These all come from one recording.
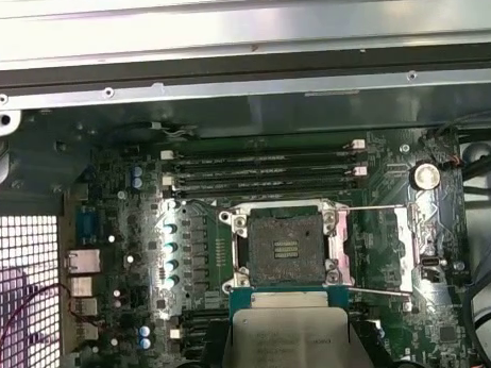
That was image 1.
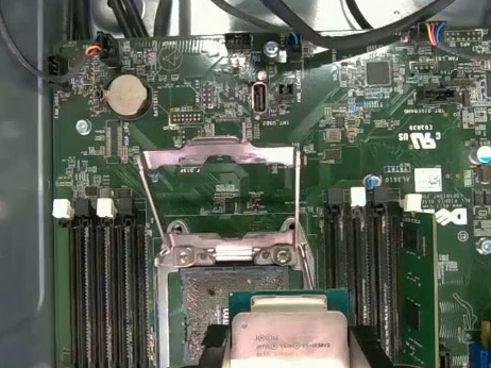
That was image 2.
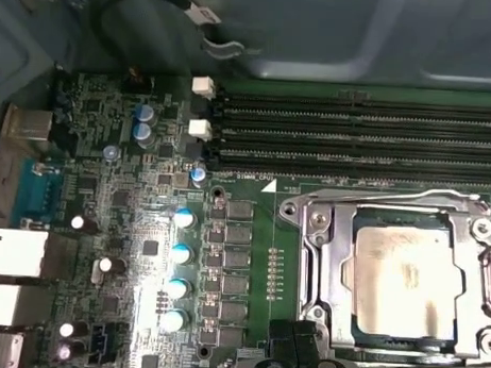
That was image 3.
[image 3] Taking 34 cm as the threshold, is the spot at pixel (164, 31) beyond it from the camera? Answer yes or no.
No
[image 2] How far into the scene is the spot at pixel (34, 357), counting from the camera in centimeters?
20.0 cm
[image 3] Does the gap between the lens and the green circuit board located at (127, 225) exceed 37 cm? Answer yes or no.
No
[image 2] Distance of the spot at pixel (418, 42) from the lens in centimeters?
20.1 cm
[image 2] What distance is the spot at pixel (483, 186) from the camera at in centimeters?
19.8 cm
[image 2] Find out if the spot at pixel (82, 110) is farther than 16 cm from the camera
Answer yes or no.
Yes
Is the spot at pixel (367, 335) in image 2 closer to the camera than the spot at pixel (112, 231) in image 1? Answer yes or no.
Yes
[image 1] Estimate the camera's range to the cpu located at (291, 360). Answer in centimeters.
15.7 cm
